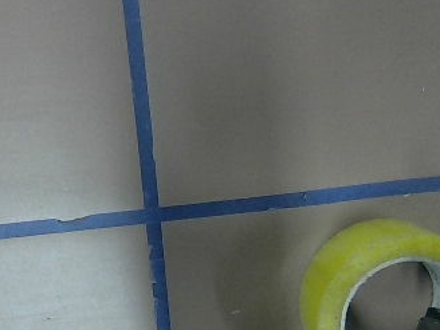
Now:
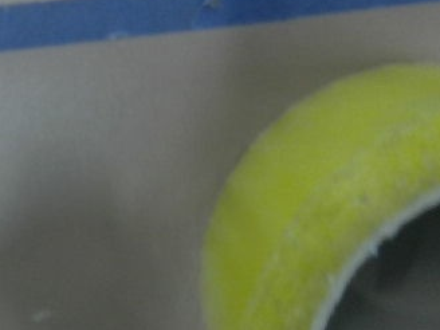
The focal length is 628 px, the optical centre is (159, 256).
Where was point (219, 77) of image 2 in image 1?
[308, 222]
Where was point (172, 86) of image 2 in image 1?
[290, 226]
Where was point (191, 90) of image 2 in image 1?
[297, 227]
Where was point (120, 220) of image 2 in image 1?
[268, 275]
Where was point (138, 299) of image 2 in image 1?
[274, 307]
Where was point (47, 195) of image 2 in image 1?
[242, 265]
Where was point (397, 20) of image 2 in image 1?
[375, 202]
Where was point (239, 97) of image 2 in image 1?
[315, 229]
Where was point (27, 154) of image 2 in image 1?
[236, 250]
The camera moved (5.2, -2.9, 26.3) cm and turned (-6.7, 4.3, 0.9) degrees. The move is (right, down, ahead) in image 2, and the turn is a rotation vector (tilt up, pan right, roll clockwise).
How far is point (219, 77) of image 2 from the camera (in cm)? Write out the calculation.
In image 1: (308, 222)
Lens distortion: small
Corrected for the turn = (308, 222) rotated by (6.7, -4.3, -0.9) degrees = (259, 147)
Parallax in y = 147 - 77 = 70 px
Pixels from centre = 147 - 256 = -109 px
Depth = (focal length · move down - pixels from centre · move ahead) / parallax = (628 · (-2.9) - (-109) · 26.3) / 70 = (-1821.2 - (-2866.7)) / 70 = 1045.5 / 70 = 14.9 cm
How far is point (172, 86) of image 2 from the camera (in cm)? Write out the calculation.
In image 1: (290, 226)
Lens distortion: small
Corrected for the turn = (290, 226) rotated by (6.7, -4.3, -0.9) degrees = (242, 151)
Parallax in x = 242 - 172 = 70 px
Pixels from centre = 242 - 159 = 83 px
Depth = (focal length · move right - pixels from centre · move ahead) / parallax = (628 · 5.2 - 83 · 26.3) / 70 = (3265.6 - 2182.9) / 70 = 1082.7 / 70 = 15.5 cm
